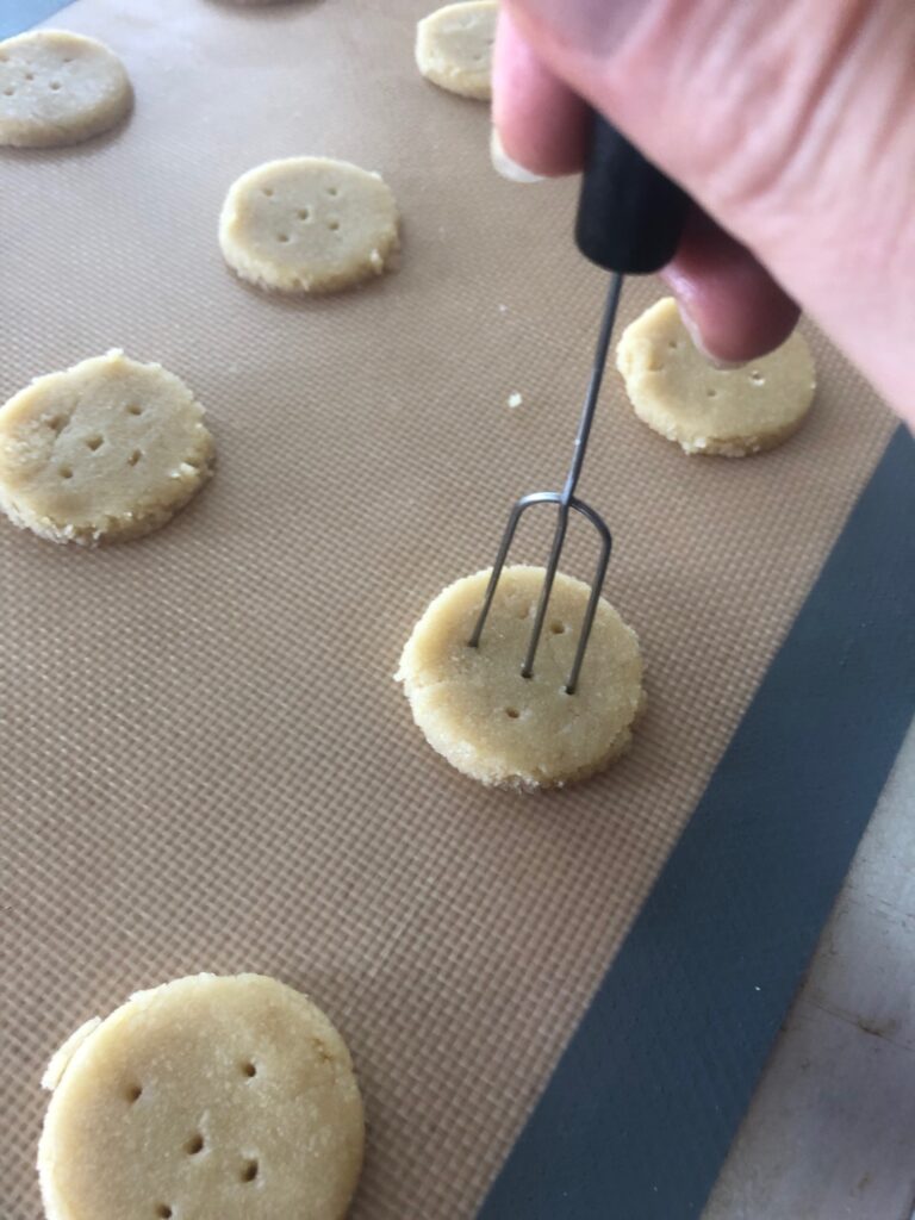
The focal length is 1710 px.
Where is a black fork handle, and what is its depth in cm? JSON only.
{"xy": [626, 206], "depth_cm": 25.3}
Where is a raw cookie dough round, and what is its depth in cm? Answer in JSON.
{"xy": [514, 704], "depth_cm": 35.3}
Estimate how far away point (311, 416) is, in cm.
40.8
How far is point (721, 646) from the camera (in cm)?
37.6
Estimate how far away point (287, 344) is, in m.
0.422
